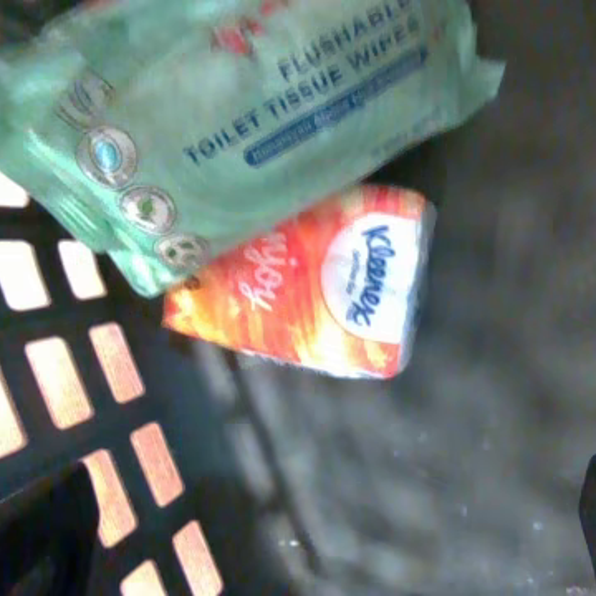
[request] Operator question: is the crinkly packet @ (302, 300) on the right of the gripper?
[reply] Nope
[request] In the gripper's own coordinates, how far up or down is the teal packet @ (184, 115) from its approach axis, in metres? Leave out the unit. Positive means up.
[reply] 0.057
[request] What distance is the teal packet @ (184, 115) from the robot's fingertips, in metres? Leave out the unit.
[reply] 0.086
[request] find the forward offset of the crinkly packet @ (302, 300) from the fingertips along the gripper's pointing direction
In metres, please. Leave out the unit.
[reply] 0.067
